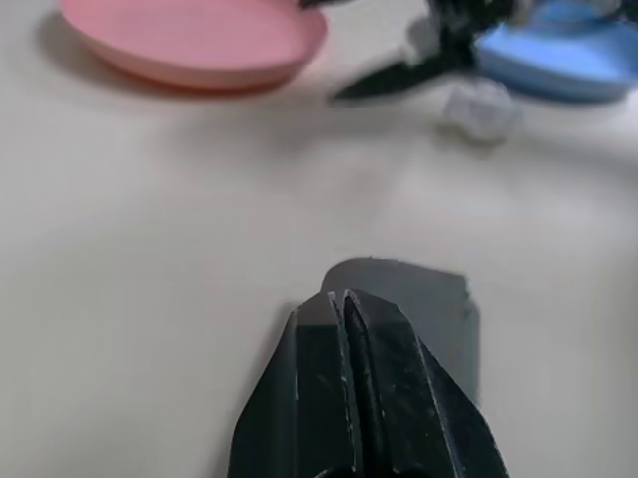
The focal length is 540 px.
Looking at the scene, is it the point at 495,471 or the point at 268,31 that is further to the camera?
the point at 268,31

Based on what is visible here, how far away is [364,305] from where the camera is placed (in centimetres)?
8.1

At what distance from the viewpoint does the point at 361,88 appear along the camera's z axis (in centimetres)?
30.5

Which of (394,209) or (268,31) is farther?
(268,31)

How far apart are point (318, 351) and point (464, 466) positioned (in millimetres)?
22

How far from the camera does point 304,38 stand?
0.399 meters

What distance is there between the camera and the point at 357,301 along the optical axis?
82mm

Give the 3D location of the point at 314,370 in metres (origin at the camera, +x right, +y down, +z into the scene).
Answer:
(-0.001, 0.017, 0.067)

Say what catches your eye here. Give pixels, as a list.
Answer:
- case [433,307]

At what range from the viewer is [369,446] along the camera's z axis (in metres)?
0.060

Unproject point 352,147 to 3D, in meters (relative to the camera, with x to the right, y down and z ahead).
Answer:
(0.020, -0.055, 0.330)

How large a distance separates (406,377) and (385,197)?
235 mm

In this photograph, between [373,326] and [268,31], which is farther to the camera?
[268,31]

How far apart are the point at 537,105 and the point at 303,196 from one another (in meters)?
0.224

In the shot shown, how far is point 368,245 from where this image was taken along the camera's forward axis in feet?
0.864

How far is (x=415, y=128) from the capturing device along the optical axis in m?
0.356

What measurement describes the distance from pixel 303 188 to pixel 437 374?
0.227 metres

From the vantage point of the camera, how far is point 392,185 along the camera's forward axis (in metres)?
0.306
